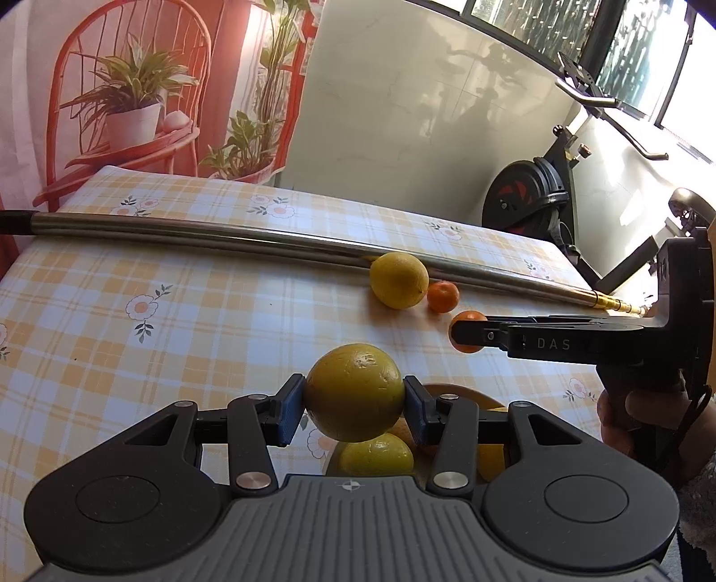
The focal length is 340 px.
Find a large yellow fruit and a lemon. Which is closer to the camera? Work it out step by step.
Large yellow fruit: pixel (354, 392), depth: about 12.7 cm
Lemon: pixel (398, 277), depth: about 31.8 cm
Comparison: 12.7 < 31.8
Closer: large yellow fruit
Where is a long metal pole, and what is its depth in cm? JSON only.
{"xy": [133, 229], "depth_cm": 29.8}
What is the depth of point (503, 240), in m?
0.571
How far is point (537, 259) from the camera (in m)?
0.554
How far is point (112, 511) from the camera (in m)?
0.041
